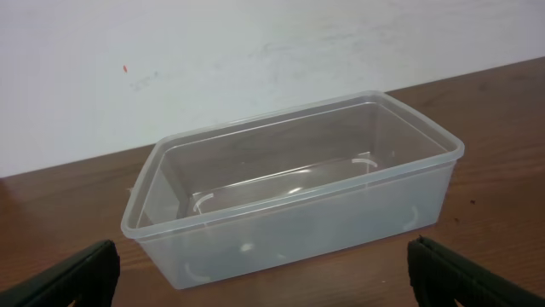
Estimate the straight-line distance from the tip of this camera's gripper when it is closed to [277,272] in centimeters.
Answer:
20.8

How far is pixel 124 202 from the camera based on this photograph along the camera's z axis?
43.5cm

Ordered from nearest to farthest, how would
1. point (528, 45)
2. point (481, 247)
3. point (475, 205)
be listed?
point (481, 247), point (475, 205), point (528, 45)

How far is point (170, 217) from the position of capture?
1.099 feet

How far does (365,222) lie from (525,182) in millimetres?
224

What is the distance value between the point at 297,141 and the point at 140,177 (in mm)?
219

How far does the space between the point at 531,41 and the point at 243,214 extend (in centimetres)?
80.9

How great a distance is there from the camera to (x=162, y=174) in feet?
1.15

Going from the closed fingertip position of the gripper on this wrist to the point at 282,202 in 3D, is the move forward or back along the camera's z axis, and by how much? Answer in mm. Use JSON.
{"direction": "forward", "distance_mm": 143}

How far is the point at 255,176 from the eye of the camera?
433 millimetres

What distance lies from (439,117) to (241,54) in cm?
39.5

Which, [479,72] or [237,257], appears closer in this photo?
[237,257]

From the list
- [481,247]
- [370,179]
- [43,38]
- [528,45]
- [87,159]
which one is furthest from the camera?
[528,45]

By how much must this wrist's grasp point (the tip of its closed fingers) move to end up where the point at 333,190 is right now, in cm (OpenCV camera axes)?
(5.2, -0.2, 14.5)

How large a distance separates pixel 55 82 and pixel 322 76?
1.744 feet

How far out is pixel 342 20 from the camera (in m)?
0.55

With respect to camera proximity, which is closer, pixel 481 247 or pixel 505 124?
pixel 481 247

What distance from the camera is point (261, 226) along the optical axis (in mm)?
250

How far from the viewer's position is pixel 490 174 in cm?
35.3

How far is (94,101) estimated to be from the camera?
553 millimetres

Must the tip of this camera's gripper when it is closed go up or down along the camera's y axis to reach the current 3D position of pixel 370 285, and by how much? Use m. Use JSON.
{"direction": "down", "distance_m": 0.088}

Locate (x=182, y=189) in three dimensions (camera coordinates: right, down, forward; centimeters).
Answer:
(-13.4, 5.2, 40.3)

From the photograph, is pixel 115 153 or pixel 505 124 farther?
pixel 115 153

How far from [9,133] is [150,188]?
1.574 feet

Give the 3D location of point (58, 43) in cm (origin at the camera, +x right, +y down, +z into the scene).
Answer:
(-39.4, -20.2, 49.8)

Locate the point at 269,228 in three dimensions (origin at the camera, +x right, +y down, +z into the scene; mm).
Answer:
(-5, 67, 252)

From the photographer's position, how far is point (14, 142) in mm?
569
